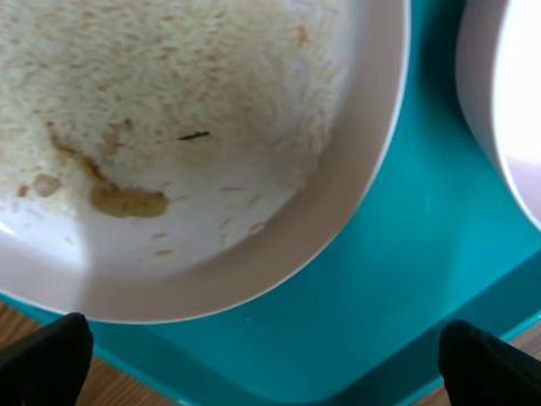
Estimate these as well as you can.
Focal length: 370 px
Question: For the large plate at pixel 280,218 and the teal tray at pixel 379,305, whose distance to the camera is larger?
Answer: The teal tray

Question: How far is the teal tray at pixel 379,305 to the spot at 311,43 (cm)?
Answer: 11.5 cm

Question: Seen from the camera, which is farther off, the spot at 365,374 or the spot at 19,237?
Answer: The spot at 365,374

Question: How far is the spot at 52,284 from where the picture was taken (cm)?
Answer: 15.2 cm

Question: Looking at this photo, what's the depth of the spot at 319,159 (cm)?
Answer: 13.5 cm

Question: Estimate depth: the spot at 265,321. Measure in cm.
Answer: 17.3 cm

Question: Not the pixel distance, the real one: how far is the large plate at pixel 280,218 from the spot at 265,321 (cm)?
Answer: 5.8 cm

